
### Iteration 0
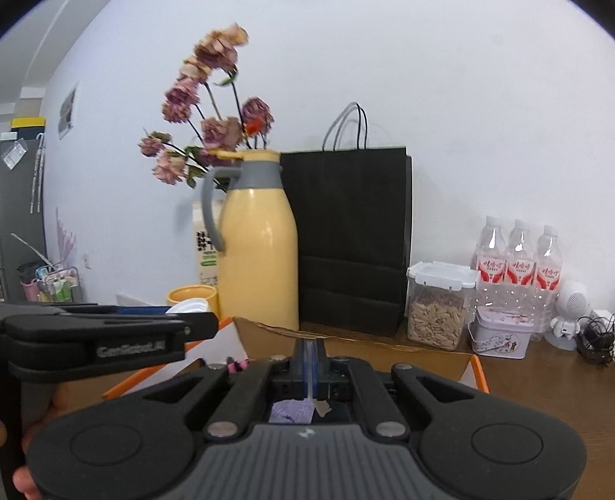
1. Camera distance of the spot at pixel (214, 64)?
13.1 in.
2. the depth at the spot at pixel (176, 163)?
19.5 in.
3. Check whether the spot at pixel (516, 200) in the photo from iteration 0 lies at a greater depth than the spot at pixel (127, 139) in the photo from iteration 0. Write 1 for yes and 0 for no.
0

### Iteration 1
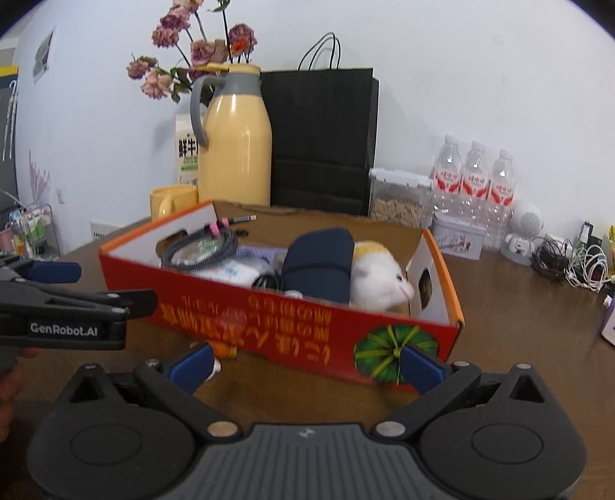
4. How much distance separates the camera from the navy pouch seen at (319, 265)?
9.8 in.
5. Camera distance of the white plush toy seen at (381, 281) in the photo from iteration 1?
9.6 in.
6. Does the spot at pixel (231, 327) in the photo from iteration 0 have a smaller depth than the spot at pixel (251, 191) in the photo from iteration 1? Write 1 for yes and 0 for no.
1

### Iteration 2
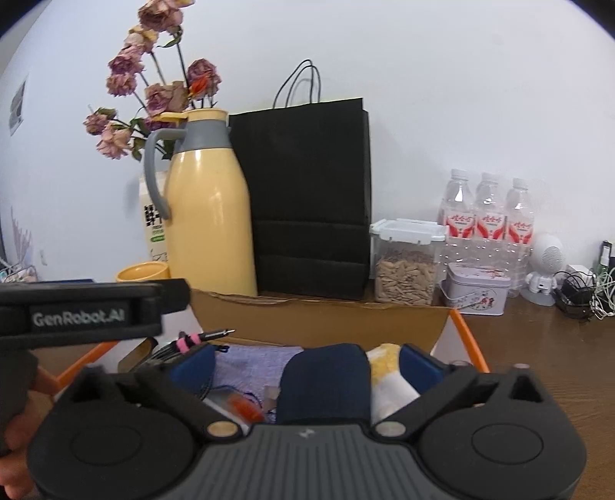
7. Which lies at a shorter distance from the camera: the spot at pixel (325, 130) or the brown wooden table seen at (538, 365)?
The brown wooden table seen at (538, 365).
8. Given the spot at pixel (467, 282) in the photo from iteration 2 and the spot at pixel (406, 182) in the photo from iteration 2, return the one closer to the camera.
The spot at pixel (467, 282) in the photo from iteration 2.
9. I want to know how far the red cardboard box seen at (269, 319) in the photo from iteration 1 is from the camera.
7.8 in.
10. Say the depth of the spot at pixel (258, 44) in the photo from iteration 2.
18.3 in.
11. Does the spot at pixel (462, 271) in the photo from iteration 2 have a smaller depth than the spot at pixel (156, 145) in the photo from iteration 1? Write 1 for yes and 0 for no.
1
